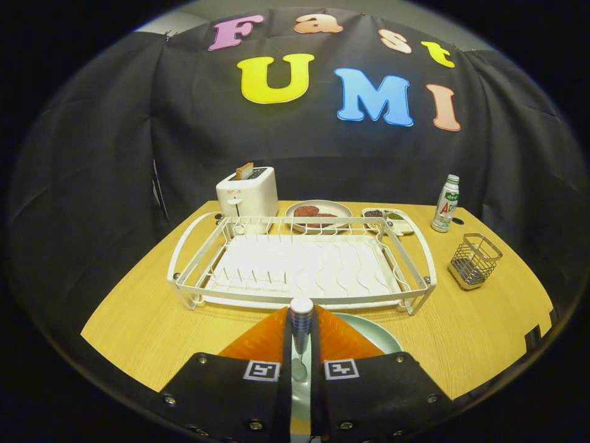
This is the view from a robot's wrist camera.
Say the depth of the small bottle seen at <446, 203>. No need to be exact.

Somewhere near 18 inches.

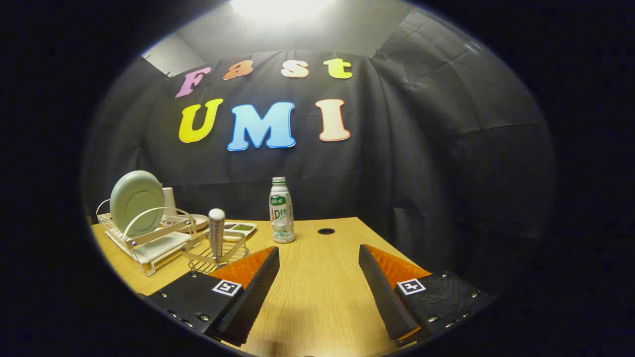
Say the depth of the desk seen at <317, 297>. No need to be exact.

Somewhere near 6 inches.

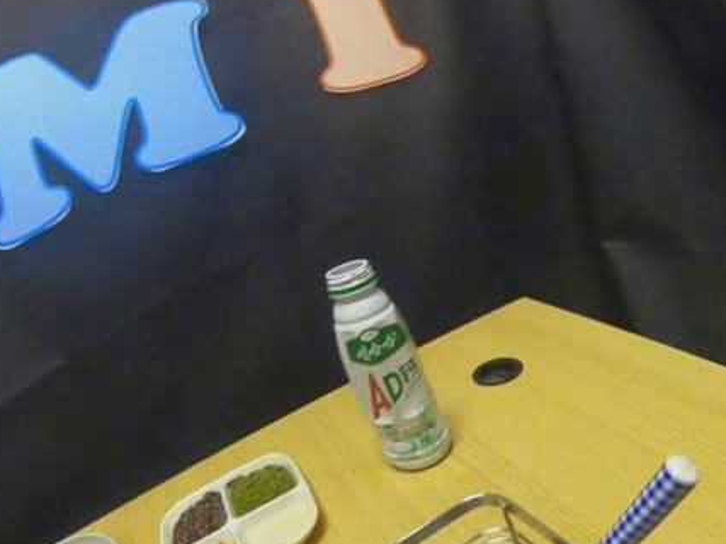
Say the depth of the upright bottle seen at <391, 369>. No need to be exact.

Somewhere near 16 inches.

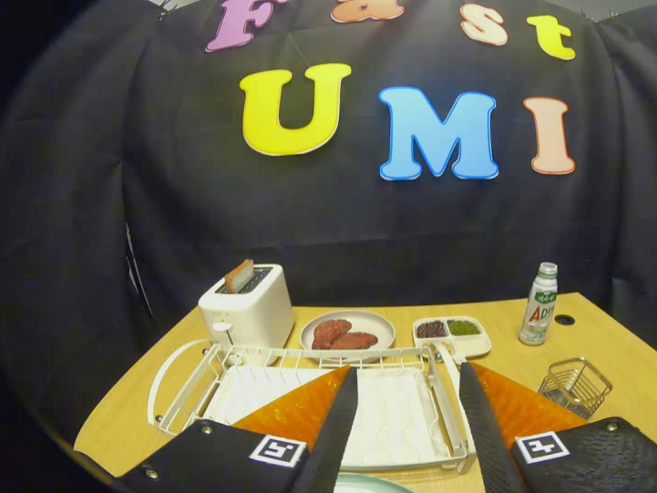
Say the depth of the whole table seen at <641, 385>. No need to be exact.

Somewhere near 9 inches.

